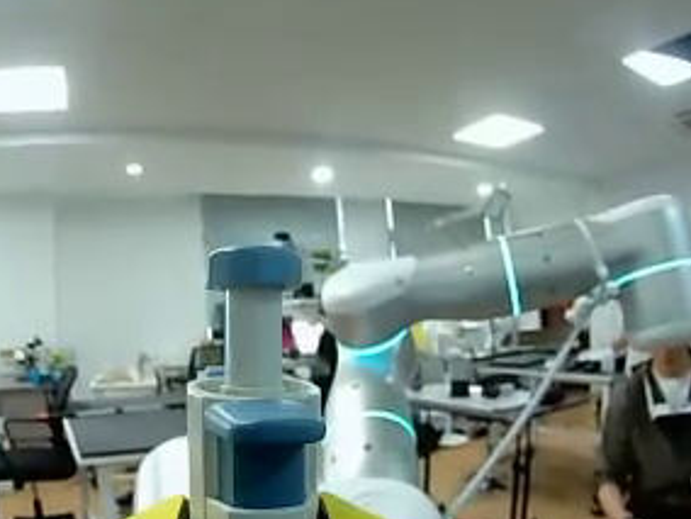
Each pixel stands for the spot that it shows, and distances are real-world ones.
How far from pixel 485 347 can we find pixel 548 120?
2.23 metres

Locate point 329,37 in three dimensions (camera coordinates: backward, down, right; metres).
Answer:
(-2.686, -1.227, -0.047)

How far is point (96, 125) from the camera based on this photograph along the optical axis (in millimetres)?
3395

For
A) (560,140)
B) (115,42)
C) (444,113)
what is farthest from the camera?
(560,140)

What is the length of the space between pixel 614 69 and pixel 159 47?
113.81 inches

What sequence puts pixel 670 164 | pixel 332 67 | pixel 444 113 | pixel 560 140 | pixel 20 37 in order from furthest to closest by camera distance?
pixel 670 164
pixel 560 140
pixel 444 113
pixel 332 67
pixel 20 37

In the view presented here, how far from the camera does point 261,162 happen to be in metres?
4.56

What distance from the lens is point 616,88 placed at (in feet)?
11.00

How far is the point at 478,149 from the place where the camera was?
501.6 centimetres

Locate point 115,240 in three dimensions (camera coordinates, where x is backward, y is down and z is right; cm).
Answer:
(-488.1, -22.6, -231.4)

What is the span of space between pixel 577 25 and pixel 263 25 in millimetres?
1746

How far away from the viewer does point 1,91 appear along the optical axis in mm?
2450

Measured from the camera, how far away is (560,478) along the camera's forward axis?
3.15 meters

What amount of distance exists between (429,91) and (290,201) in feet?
9.32

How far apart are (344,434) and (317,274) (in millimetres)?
2025

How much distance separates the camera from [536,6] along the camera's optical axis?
2.36m

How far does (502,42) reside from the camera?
2.79 metres

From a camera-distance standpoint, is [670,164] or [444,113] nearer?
[444,113]

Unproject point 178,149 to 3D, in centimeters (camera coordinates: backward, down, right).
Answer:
(-391.5, -89.5, -130.0)

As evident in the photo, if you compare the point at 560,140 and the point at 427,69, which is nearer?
the point at 427,69

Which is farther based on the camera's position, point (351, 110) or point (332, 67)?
point (351, 110)

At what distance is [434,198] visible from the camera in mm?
6679

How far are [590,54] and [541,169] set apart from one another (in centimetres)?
298.2
